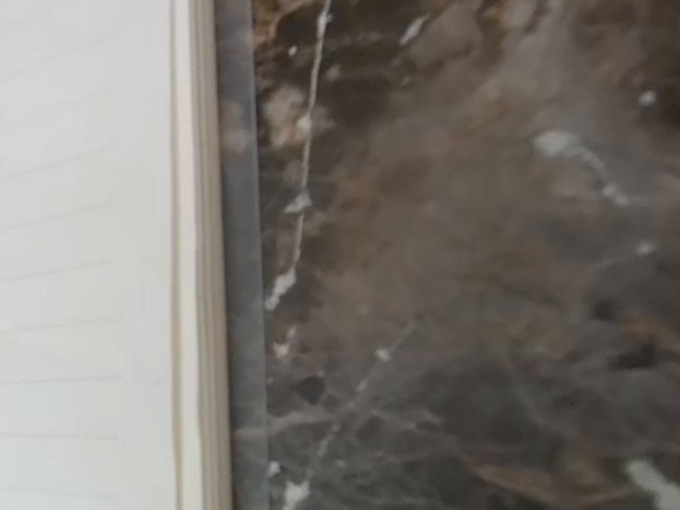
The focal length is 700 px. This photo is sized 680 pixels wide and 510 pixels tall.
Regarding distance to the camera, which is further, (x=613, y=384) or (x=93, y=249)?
(x=93, y=249)

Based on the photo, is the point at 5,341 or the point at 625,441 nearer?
the point at 625,441

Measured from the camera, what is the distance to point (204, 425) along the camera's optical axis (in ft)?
0.34

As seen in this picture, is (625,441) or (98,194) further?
(98,194)

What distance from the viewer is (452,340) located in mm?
100

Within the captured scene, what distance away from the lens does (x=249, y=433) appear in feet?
0.35

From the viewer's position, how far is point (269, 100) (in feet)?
0.38

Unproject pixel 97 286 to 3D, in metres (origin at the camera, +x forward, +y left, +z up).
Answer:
(0.113, 0.040, -0.004)

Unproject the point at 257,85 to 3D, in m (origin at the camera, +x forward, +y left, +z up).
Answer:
(0.115, 0.014, 0.024)

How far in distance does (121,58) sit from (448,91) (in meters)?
0.05

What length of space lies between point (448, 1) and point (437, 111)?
14mm

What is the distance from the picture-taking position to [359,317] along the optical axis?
104 mm

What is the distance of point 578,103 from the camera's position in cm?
10.1

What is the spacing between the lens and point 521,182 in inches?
3.98

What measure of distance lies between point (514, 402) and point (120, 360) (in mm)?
57

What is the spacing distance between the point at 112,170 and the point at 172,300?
0.080ft

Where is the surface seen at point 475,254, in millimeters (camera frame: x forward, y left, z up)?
(101, -16, -1)

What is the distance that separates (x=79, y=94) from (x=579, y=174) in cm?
7.6

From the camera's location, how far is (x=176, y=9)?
0.12 m

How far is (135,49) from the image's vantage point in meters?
0.12

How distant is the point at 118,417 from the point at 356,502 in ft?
0.13
